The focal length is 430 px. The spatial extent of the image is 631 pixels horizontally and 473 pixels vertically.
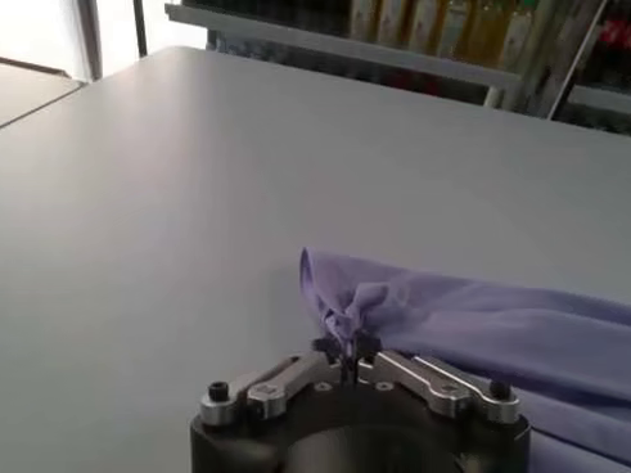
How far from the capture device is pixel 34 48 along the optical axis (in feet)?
6.231

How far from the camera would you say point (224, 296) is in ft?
0.791

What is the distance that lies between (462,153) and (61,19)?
79.83 inches

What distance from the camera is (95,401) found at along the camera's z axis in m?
0.184

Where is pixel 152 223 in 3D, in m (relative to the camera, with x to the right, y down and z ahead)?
(-0.108, -0.009, 0.281)

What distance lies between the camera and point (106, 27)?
176.7cm

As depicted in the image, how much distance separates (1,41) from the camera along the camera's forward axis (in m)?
1.910

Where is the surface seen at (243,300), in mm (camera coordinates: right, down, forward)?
(-41, 36, 240)

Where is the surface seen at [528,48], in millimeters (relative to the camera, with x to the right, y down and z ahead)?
(482, -424, 953)

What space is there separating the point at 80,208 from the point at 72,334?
4.12 inches

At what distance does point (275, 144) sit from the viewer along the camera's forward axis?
375 millimetres

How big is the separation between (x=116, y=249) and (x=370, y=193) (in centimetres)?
18.7

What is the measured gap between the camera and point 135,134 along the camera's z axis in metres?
0.364

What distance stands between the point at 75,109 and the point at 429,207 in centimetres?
32.2

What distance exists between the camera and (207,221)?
289 mm

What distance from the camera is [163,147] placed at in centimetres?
35.3

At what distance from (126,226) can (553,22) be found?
3.192ft

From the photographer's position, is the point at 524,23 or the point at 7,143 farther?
the point at 524,23

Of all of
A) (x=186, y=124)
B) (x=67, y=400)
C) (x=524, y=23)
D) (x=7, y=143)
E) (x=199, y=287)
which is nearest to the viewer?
(x=67, y=400)

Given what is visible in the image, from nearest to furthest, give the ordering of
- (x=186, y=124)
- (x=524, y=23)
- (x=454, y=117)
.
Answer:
(x=186, y=124) → (x=454, y=117) → (x=524, y=23)

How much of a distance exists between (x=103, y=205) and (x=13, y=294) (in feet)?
0.280

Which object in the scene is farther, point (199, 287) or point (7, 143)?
point (7, 143)

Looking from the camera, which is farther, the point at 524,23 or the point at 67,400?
the point at 524,23
